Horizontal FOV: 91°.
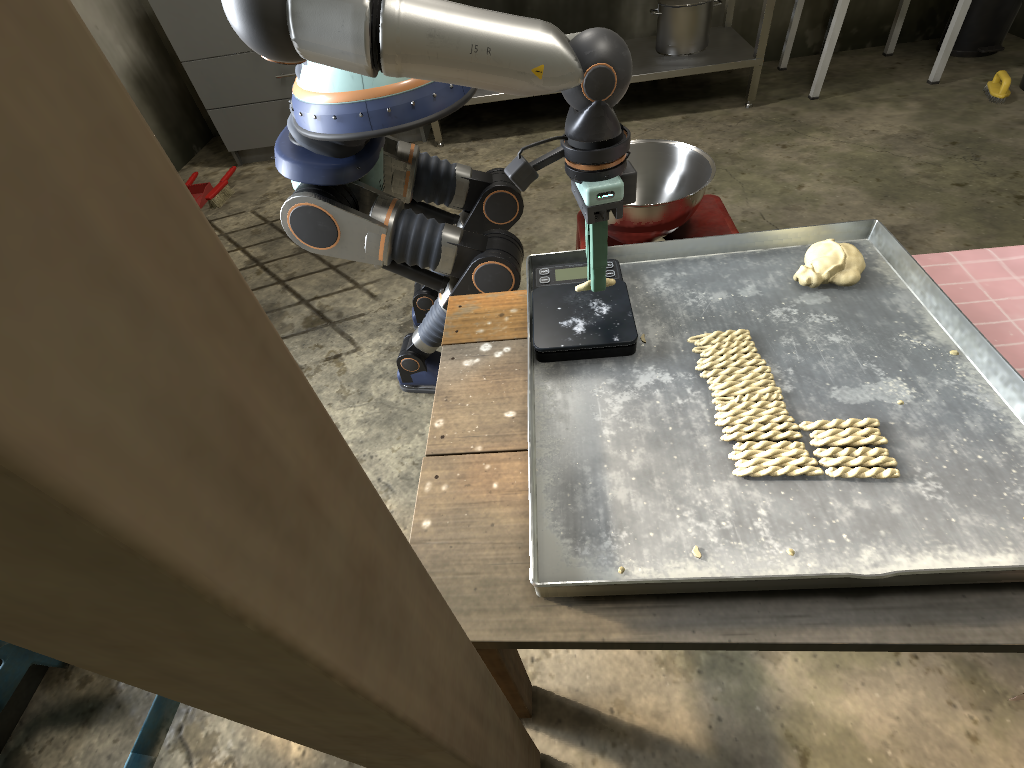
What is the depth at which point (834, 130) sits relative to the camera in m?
2.058

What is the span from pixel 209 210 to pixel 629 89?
2.154 m

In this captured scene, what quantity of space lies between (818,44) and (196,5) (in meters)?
2.934

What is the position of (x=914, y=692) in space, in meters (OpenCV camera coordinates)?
(0.628, 0.481, 0.790)

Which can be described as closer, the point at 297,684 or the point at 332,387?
the point at 297,684

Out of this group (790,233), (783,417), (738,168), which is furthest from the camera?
(738,168)

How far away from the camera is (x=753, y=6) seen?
98.08 inches

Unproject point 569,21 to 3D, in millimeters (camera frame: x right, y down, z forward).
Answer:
(289, -1822, 2547)

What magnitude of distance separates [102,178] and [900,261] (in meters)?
0.842

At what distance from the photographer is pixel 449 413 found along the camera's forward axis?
0.624 m

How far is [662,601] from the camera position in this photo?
0.445m

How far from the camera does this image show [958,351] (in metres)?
0.583

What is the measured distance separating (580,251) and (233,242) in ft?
6.045

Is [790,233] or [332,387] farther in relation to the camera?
[332,387]

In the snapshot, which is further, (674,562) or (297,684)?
(674,562)

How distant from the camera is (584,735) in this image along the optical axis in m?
0.807

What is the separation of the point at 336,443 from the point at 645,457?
1.376 ft

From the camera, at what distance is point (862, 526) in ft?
1.520

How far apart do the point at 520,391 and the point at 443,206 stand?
1.618 m

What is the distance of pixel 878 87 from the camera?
227.7cm

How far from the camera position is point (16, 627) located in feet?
0.435

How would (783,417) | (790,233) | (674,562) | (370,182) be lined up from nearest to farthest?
(674,562) < (783,417) < (790,233) < (370,182)

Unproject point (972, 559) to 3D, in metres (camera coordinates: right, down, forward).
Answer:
(0.393, 0.150, 0.433)
